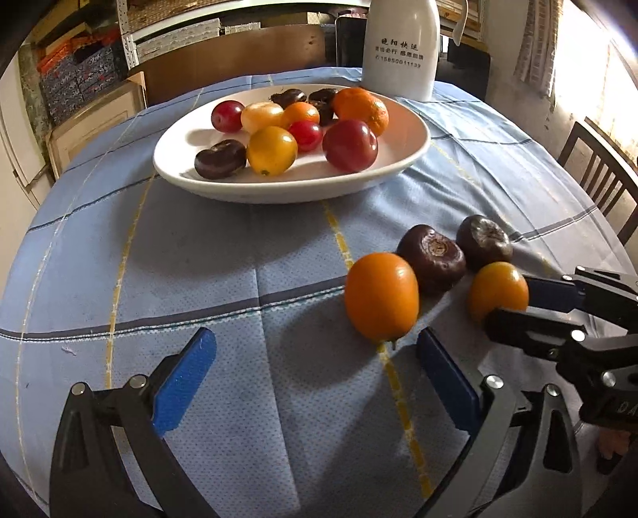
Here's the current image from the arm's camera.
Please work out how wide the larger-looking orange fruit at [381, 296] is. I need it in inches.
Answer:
1.3
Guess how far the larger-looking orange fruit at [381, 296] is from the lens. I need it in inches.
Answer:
3.7
